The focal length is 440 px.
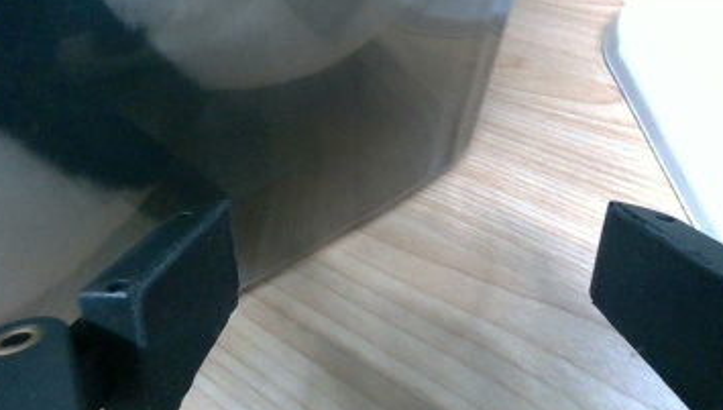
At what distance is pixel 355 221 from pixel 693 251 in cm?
9.6

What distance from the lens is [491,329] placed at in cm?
12.8

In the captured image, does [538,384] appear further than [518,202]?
No

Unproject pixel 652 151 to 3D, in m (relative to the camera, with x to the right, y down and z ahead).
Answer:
(0.105, -0.019, 0.157)

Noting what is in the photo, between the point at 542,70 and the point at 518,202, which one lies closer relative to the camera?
the point at 518,202

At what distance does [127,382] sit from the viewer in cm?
6.3

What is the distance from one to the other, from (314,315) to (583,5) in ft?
0.623

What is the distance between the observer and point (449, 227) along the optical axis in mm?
148

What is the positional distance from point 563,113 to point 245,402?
15.1cm

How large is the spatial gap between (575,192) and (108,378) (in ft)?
0.468

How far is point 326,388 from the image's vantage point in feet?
0.404

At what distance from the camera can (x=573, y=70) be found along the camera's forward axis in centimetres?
18.4

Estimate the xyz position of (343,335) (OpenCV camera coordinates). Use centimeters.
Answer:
(-0.5, 3.8, 13.1)

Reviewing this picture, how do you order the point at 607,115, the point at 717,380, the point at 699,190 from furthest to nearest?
the point at 607,115
the point at 699,190
the point at 717,380

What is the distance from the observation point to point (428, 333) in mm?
129

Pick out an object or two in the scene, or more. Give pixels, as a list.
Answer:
- container [387,113]

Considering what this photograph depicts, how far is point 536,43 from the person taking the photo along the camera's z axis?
0.640 feet

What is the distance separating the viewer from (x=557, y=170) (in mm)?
156
